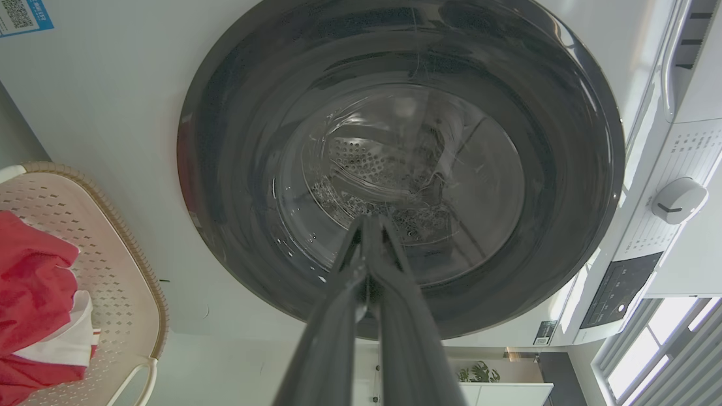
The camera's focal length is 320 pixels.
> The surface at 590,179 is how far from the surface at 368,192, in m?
~0.251 m
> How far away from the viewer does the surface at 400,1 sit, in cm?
~26.7 cm
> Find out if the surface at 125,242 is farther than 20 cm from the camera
yep
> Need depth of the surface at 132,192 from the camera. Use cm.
~41.9 cm
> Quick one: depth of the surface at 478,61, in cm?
~27.9 cm
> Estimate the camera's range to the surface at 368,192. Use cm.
~43.1 cm
